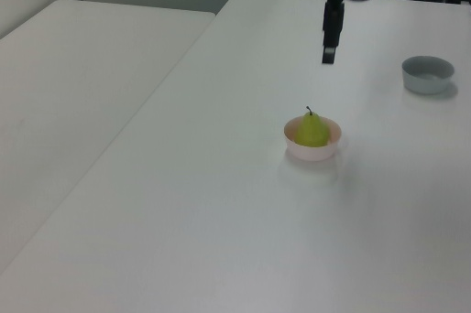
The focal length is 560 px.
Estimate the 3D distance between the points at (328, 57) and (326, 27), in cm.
6.4
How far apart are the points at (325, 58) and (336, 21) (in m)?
0.078
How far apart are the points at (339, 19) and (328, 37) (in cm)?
14.0
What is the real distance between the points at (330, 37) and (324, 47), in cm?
9.6
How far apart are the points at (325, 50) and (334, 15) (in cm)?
7.3
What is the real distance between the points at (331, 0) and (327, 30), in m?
0.054
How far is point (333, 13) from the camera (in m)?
0.951
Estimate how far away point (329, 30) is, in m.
0.961
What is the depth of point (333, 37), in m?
1.086
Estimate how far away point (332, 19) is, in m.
0.952
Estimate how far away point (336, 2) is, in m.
0.964
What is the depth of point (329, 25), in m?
0.956
